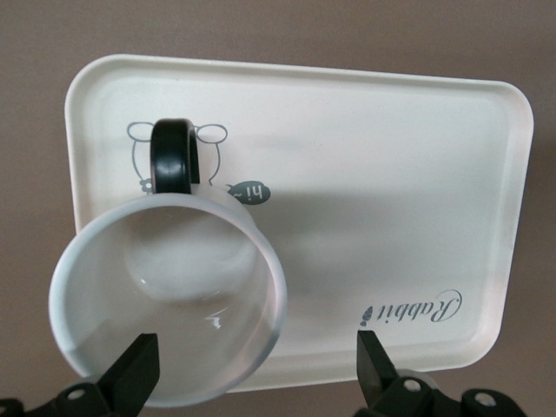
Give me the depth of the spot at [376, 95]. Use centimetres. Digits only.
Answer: 22.4
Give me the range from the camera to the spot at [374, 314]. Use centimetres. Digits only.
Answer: 25.8
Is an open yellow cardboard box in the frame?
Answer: No.
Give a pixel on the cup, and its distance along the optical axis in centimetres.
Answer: [169, 304], 22.1 centimeters
